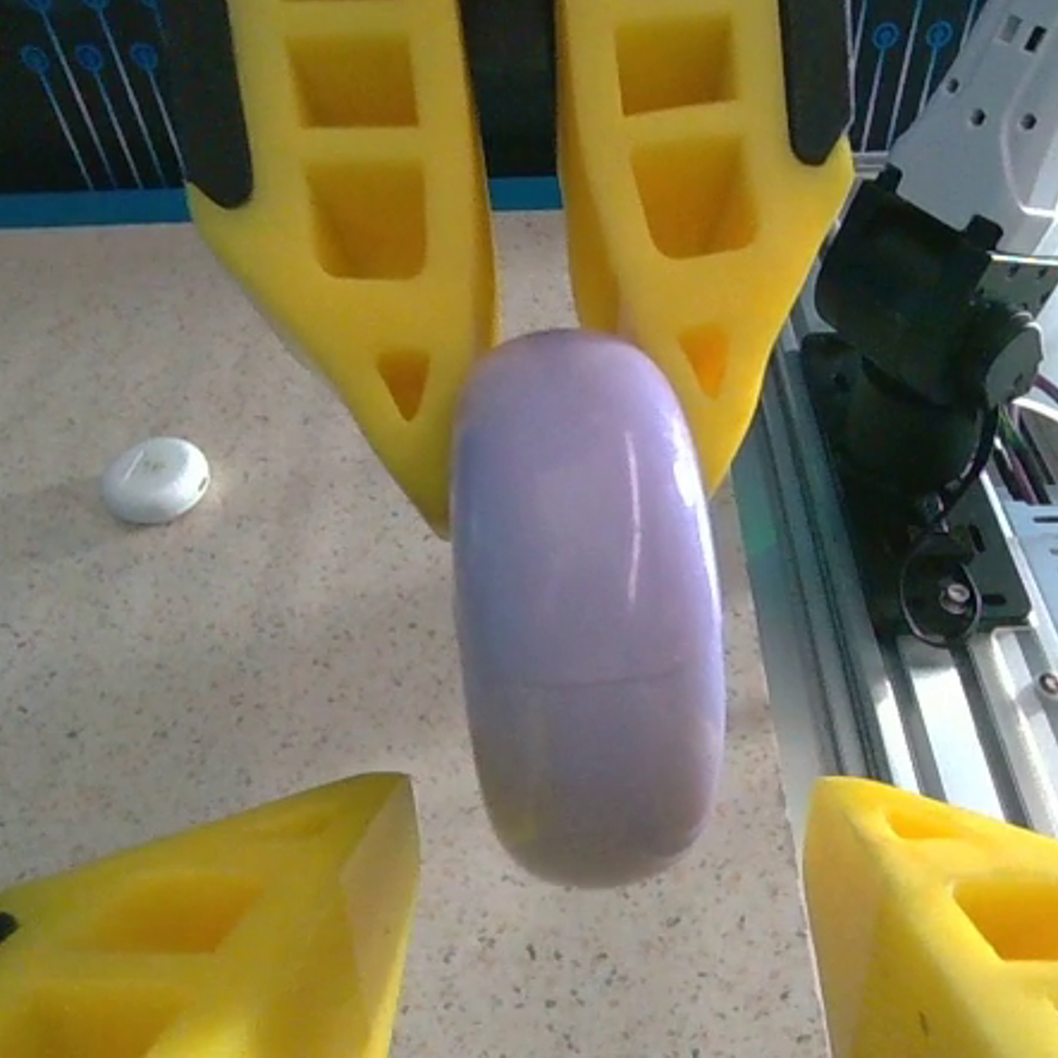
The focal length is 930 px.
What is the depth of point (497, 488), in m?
0.065
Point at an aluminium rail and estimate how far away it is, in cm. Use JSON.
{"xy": [956, 700], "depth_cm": 38.3}
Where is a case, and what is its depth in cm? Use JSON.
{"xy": [588, 605], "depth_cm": 6.1}
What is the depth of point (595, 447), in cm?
6.5
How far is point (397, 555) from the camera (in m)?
0.442
